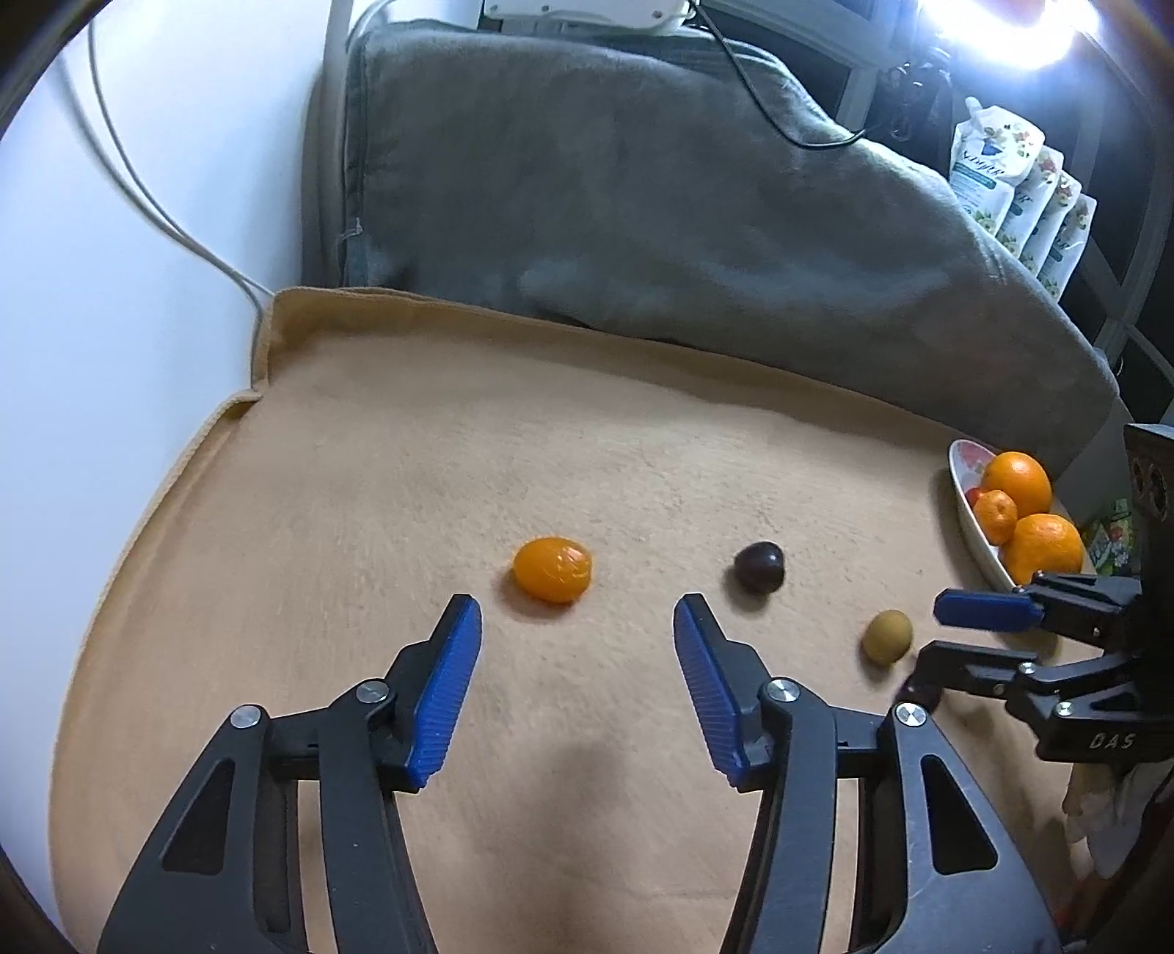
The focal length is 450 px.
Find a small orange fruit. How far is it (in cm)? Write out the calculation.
Location: (552, 569)
Edges: (512, 557), (590, 583)
Size in the image = sqrt((590 - 512)^2 + (583 - 557)^2) = 82 px
Actual size: about 2.9 cm
Depth = focal length * actual size / size in the image = 450 * 2.9 / 82 = 15.9 cm
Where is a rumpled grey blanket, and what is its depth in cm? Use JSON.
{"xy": [624, 199], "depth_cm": 20.6}
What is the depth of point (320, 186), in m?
0.189
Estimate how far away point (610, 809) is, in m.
0.114
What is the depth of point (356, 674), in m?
0.125
